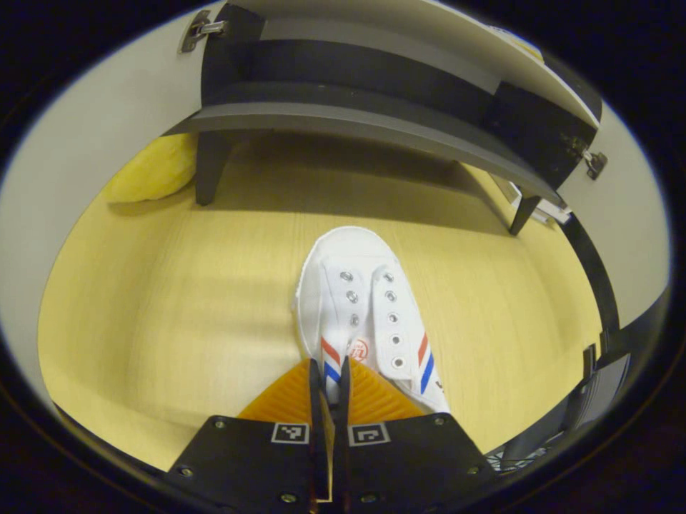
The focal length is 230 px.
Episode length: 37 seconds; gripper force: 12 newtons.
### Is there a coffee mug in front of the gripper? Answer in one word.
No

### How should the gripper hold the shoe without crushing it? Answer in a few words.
Gently, by its upper edge

### Tell me the distance from the viewpoint to the open shoe cabinet @ (357, 121). (Unit: m) Roughly is fine.
It's roughly 0.14 meters from the lens.

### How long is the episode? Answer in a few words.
37 seconds

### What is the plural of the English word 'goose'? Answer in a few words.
The plural is 'geese'

### i need the depth for pixel (313, 276)
(Unit: m) Roughly is fine.
0.16 meters or so.

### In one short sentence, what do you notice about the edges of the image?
The edges are dark and curved, as with a fisheye lens.

